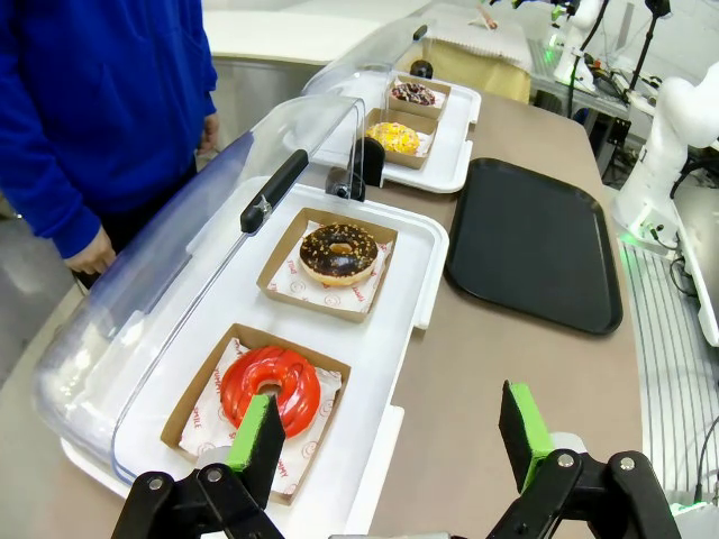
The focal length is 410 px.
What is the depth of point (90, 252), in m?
0.557
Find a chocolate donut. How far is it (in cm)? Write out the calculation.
Position in the image: (338, 255)
Edges: (300, 254), (376, 254)
Span in the image = 376 - 300 = 76 px
Physical span ≈ 9.2 cm
Depth = focal length · physical span / span in the image = 410 · 9.2 / 76 = 49.6 cm
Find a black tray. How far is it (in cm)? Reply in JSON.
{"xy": [530, 249], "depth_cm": 56.4}
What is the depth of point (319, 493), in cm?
32.1
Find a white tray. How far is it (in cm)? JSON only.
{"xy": [373, 345], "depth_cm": 43.4}
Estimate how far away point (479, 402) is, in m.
0.401
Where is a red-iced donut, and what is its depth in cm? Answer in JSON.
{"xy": [275, 365], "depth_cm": 36.4}
